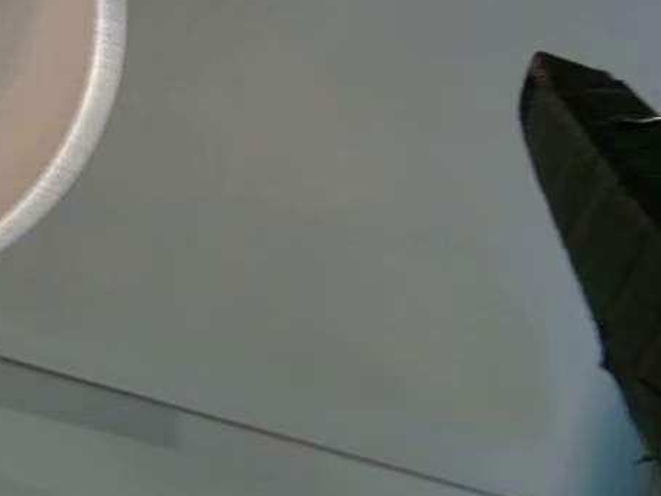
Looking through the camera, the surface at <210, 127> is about 30.1 cm away.
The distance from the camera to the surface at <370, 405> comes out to 33.5 cm.
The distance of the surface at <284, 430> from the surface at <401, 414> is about 4.3 cm.
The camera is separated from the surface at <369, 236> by 30.7 cm.
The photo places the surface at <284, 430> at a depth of 34.7 cm.
